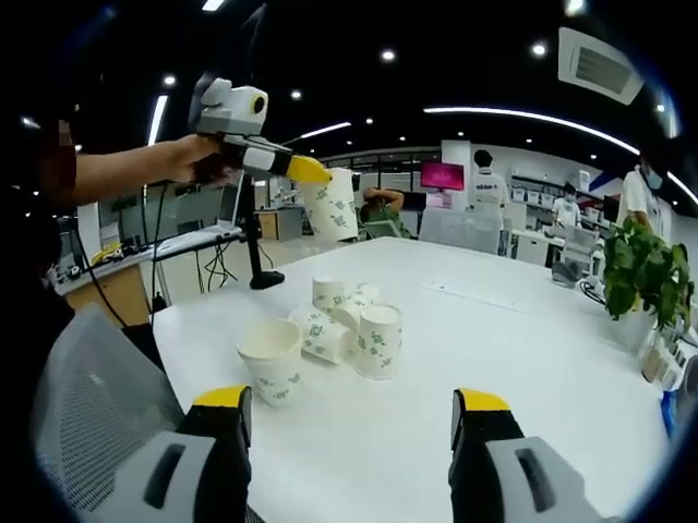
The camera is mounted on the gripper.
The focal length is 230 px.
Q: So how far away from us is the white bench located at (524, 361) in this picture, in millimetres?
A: around 284 mm
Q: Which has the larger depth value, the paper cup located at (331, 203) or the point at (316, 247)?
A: the point at (316, 247)
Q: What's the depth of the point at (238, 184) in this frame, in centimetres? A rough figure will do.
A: around 53 cm
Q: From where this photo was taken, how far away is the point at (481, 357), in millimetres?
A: around 310 mm
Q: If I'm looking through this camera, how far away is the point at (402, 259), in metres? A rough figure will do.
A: around 0.85 m
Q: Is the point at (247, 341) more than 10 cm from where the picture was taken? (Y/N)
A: Y
